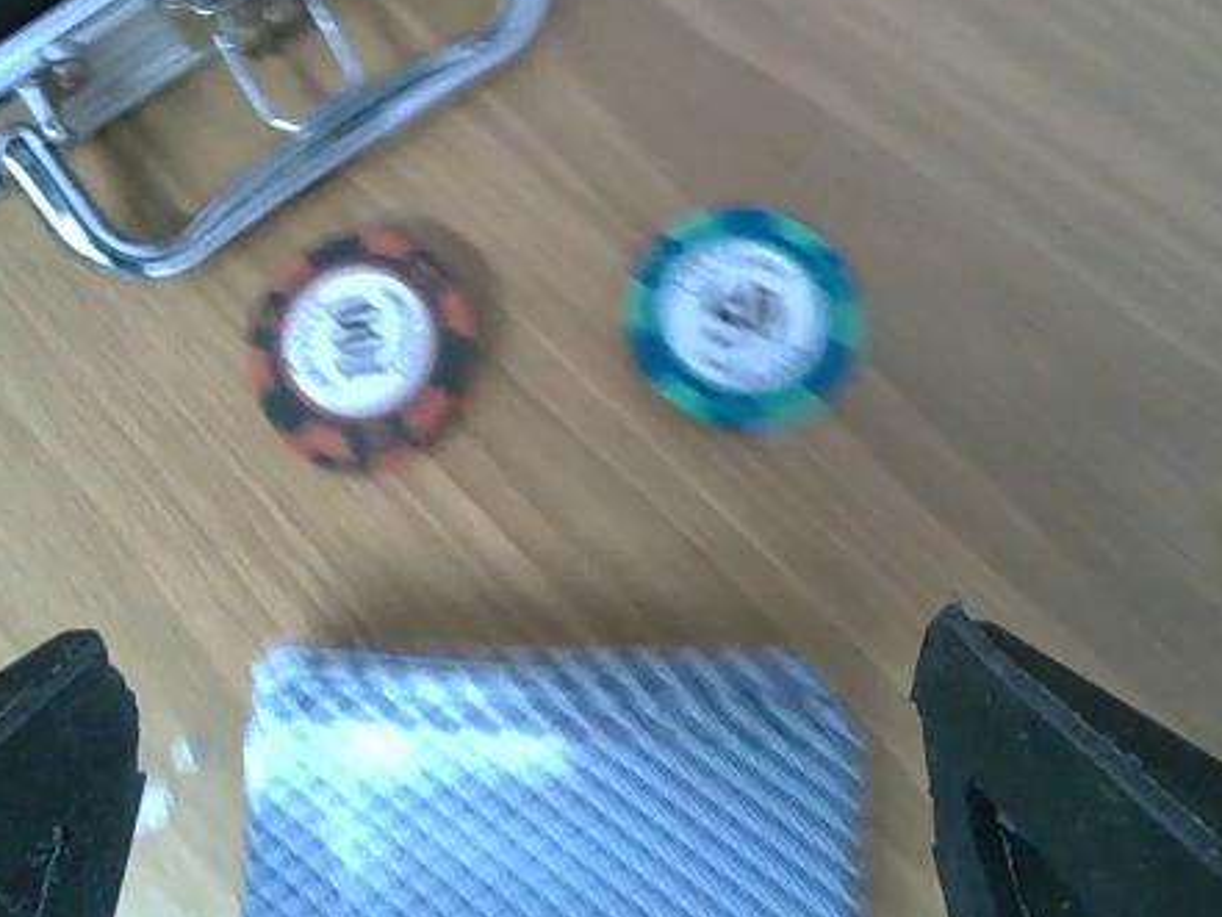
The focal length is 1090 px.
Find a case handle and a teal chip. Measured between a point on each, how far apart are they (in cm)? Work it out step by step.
Case handle: at (367, 114), depth ≈ 20.0 cm
Teal chip: at (744, 303), depth ≈ 18.9 cm
Gap across the image ≈ 7.6 cm
Depth gap = 20.0 - 18.9 = 1.1 cm
Total distance = √(gap across the image² + depth gap²) = √(7.6² + 1.1²) = 7.7 cm
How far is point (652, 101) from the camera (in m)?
0.205
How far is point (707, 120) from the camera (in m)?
0.203
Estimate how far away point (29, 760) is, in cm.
7.6
